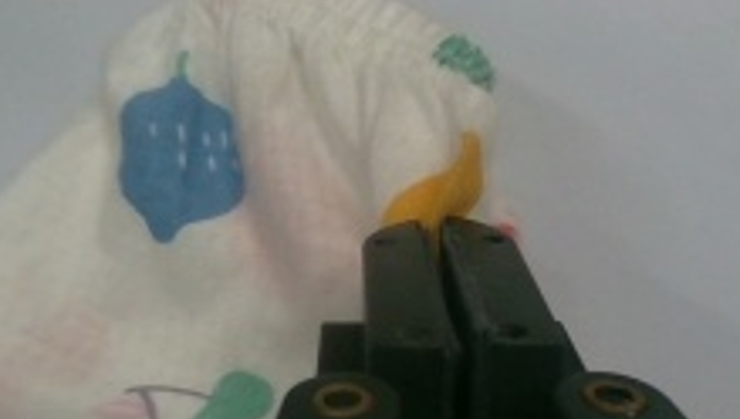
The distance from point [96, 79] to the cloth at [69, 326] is 8.1 cm.
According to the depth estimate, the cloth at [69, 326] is 14.3 cm from the camera.
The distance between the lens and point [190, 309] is 14.6 cm.
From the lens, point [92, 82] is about 19.7 cm away.
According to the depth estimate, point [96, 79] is 19.8 cm from the camera.
